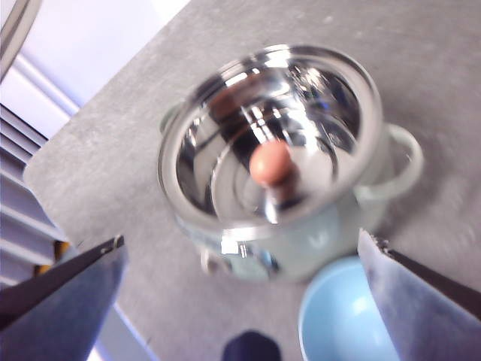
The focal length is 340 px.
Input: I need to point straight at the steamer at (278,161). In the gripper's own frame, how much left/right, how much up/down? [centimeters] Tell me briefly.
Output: It's 3.7 centimeters right and 4.6 centimeters down.
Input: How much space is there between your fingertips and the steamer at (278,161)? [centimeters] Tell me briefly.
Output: roughly 25.4 centimeters
